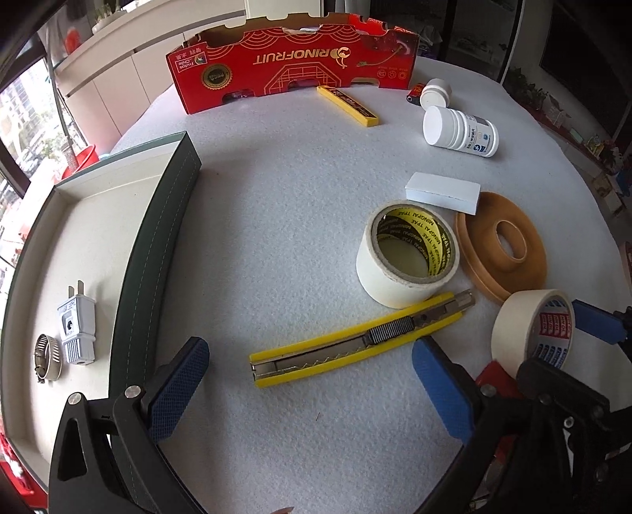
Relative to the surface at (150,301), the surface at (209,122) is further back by one hundred millimetres.
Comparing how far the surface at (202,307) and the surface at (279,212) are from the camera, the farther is the surface at (279,212).
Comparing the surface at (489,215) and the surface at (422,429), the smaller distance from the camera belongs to the surface at (422,429).
